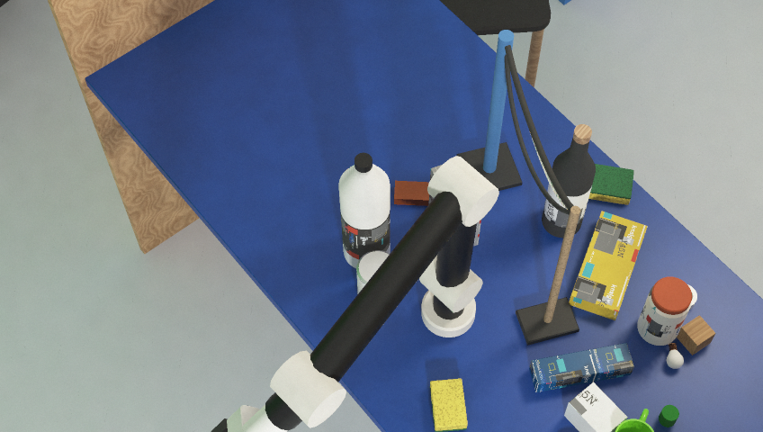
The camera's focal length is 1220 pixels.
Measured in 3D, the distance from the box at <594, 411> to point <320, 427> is 3.3 feet.
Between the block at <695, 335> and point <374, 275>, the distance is 2.2 feet.
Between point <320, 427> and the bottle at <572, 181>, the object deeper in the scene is point <320, 427>.
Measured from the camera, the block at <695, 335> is 7.1 feet away.
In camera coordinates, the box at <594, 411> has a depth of 6.8 feet.
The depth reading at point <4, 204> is 10.6 feet.
